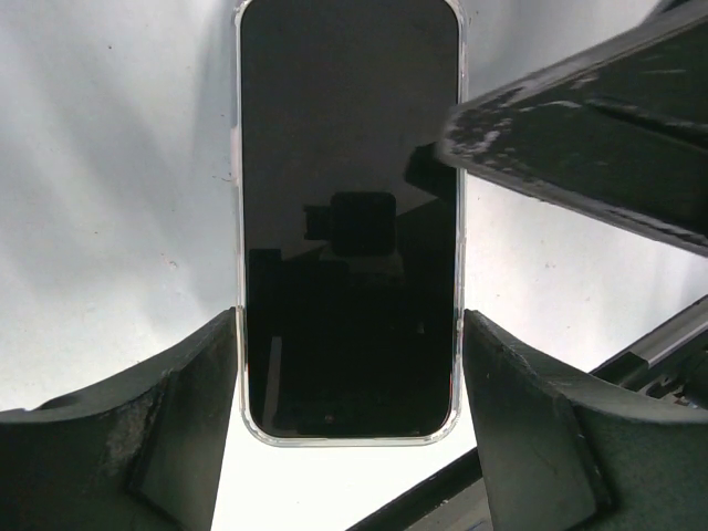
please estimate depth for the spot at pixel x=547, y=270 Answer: 278 millimetres
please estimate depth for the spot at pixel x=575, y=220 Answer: 270 millimetres
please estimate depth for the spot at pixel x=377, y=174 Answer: 136 millimetres
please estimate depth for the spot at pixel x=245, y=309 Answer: 139 millimetres
